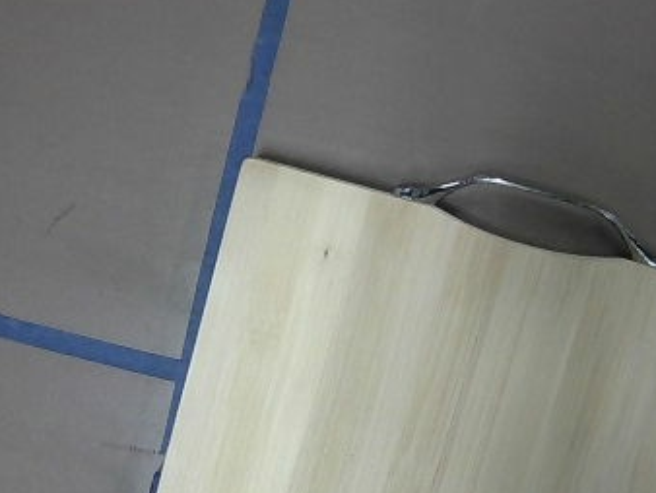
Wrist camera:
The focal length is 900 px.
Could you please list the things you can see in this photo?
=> Wooden board with metal handle, blue tape, grey surface
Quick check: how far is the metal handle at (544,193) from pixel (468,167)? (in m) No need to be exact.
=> 0.03 m
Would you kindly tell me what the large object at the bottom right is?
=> A light wooden board, likely a cutting board
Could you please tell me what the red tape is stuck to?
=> The tape is blue, on a grey surface.
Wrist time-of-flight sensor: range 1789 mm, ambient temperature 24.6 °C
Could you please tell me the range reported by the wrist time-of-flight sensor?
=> The wrist time-of-flight sensor reports a range of 1789 mm.
